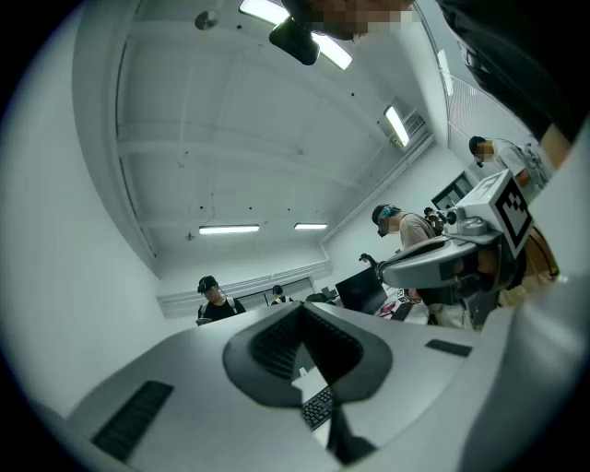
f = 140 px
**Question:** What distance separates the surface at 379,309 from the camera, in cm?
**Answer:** 117.2

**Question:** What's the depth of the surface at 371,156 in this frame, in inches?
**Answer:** 125.5

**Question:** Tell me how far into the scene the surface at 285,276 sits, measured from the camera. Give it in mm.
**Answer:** 4031

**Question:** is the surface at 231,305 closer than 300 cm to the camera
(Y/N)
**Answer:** Y.

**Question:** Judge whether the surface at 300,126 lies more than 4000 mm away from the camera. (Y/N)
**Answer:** N.

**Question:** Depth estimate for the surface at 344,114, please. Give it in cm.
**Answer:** 209.8

